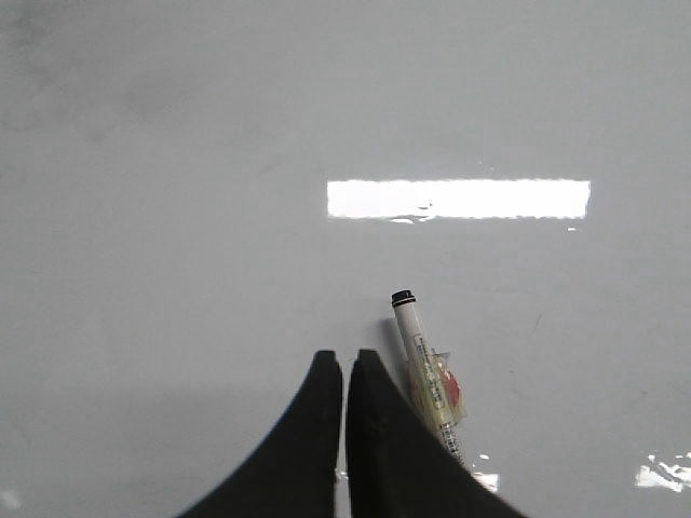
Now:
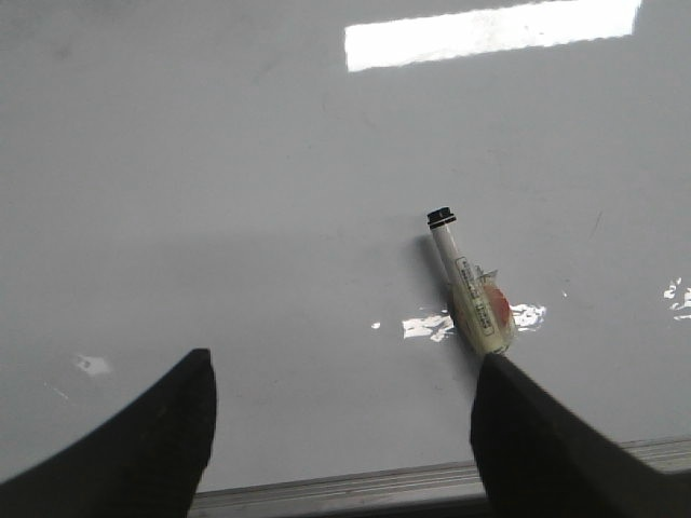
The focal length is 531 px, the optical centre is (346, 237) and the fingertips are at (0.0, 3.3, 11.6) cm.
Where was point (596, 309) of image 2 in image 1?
[536, 399]
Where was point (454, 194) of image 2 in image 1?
[415, 285]
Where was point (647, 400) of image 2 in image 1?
[581, 491]
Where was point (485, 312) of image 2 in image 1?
[437, 386]
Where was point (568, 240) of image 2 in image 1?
[511, 334]
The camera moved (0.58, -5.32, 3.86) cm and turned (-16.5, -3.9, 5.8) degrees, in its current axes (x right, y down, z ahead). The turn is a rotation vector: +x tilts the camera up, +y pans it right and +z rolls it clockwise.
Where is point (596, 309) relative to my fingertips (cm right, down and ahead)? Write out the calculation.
Match in image 1: (536, 399)
Lens distortion: small
With the camera's turn undone = (536, 399) rotated by (16.5, 3.9, -5.8) degrees = (577, 222)
Shift in y = 222 - 309 = -87 px
Pixels from centre = 222 - 237 = -15 px
Depth = (focal length * move down - pixels from centre * move ahead) / shift = (531 * (-5.32) - (-15) * 3.86) / (-87) = (-2824.92 - (-57.9)) / (-87) = -2767.02 / (-87) = 31.8 cm
Right of the camera: about 14.8 cm
Down from the camera: about 4.2 cm
From the fingertips = (right, down, depth) - fingertips = (14.8, 4.2, 31.8) - (0.0, 3.3, 11.6) = (14.8, 0.9, 20.2) cm
Would the fingertips close on that exact spot? no
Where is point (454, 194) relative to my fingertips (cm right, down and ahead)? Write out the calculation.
Match in image 1: (415, 285)
Lens distortion: small
With the camera's turn undone = (415, 285) rotated by (16.5, 3.9, -5.8) degrees = (451, 121)
Shift in y = 121 - 194 = -73 px
Pixels from centre = 121 - 237 = -116 px
Depth = (focal length * move down - pixels from centre * move ahead) / shift = (531 * (-5.32) - (-116) * 3.86) / (-73) = (-2824.92 - (-447.76)) / (-73) = -2377.16 / (-73) = 32.6 cm
Right of the camera = (x - centre x) * depth / focal length = (454 - 346) * 32.6 / 531 = 6.6 cm
Down from the camera = (y - centre y) * depth / focal length = (194 - 237) * 32.6 / 531 = -2.6 cm
From the fingertips = (right, down, depth) - fingertips = (6.6, -2.6, 32.6) - (0.0, 3.3, 11.6) = (6.6, -5.9, 21.0) cm
Would the fingertips close on that exact spot? no
